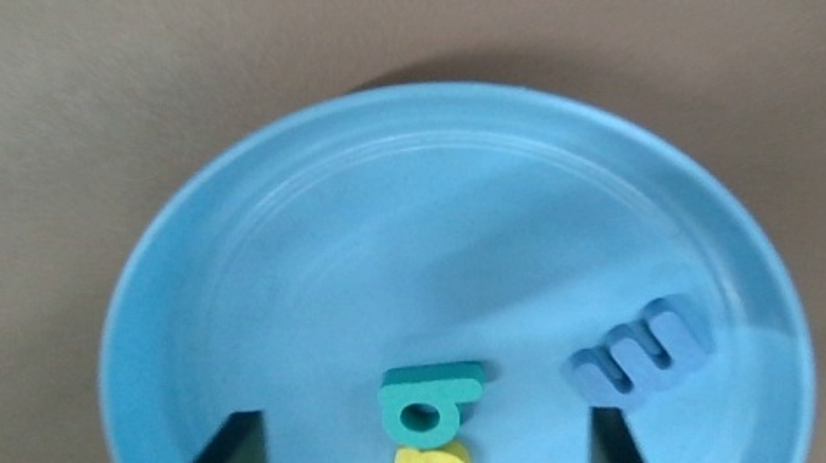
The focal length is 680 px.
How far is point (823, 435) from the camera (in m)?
0.217
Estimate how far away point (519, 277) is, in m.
0.196
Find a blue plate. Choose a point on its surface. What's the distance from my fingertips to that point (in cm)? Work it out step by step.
Where the fingertips would meet: pixel (429, 433), depth ≈ 16.4 cm
Blue plate: pixel (425, 221), depth ≈ 19.1 cm
Forward = object depth − fingertip depth = 19.1 − 16.4 = 2.7 cm
Right of the fingertips ≈ -0.3 cm
Down from the fingertips ≈ -4.9 cm
Total distance = √(forward² + right² + down²) = √(2.7² + (-0.3)² + (-4.9)²) = 5.6 cm
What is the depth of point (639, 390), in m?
0.201
